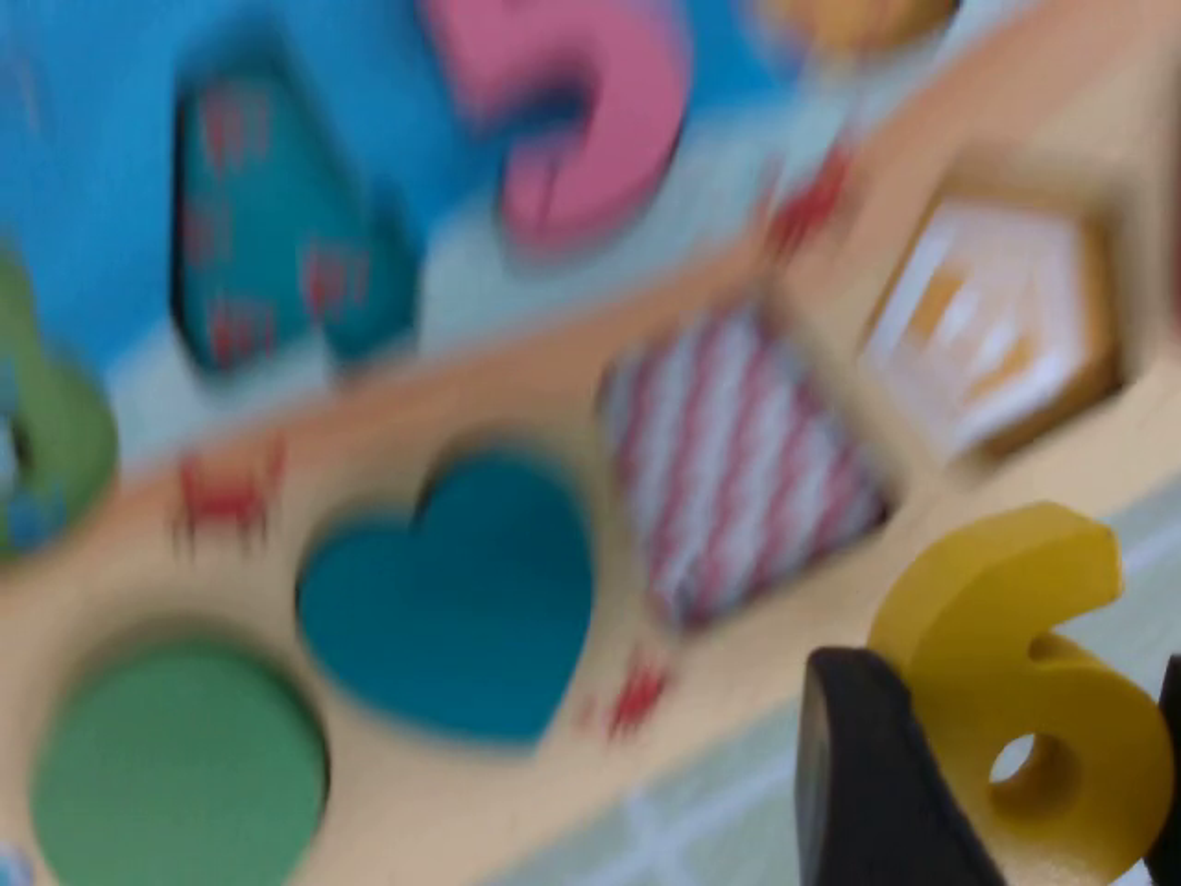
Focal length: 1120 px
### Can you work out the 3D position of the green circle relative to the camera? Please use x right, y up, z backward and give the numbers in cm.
[-5.7, -4.2, -15.4]

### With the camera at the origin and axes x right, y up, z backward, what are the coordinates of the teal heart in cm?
[-2.0, -2.1, -15.9]

